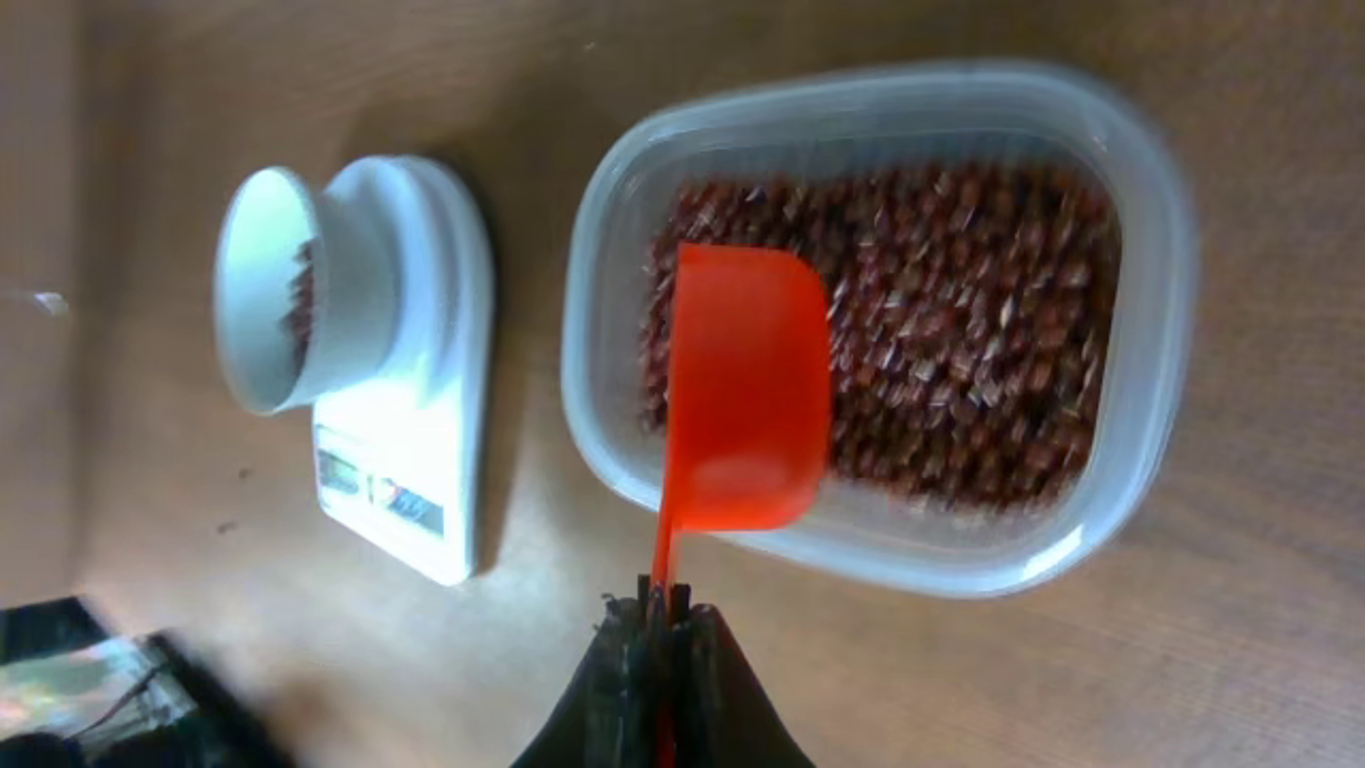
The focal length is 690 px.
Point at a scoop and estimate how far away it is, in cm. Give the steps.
Location: (747, 446)
Opposite edges: (668, 417), (827, 430)
Size in pixels = √((827 - 668)² + (430 - 417)²) = 160 px
Physical size ≈ 2.6 cm
Distance from the camera = focal length × physical size / size in pixels = 690 × 2.6 / 160 = 11.2 cm
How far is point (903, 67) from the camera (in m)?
0.233
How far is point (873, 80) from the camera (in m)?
0.165
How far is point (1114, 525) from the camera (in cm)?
13.8
